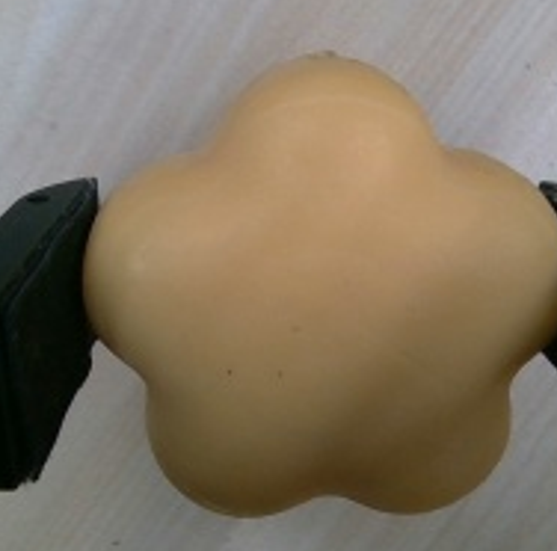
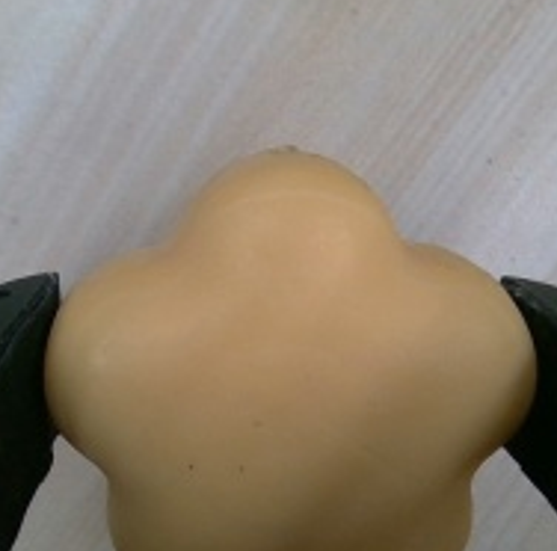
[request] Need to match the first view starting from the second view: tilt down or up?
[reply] Down
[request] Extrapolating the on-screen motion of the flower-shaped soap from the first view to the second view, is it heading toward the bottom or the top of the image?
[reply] The bottom
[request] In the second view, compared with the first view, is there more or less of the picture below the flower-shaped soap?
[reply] Less
